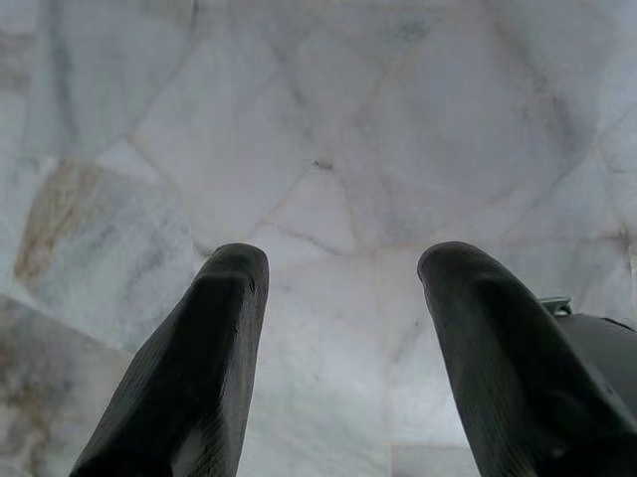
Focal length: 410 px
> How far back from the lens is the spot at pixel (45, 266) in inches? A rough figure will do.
33 inches
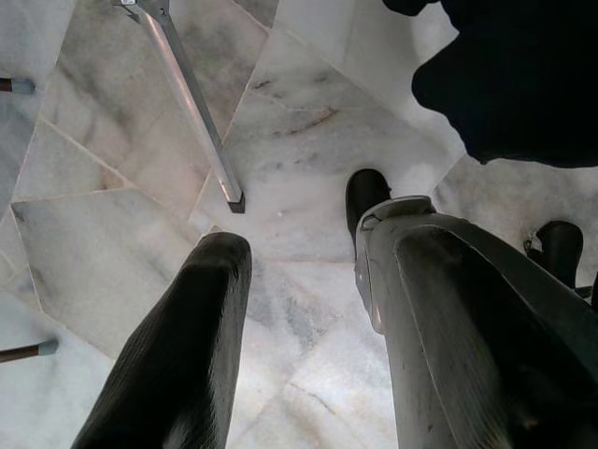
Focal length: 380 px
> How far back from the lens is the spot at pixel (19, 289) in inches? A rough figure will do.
28 inches
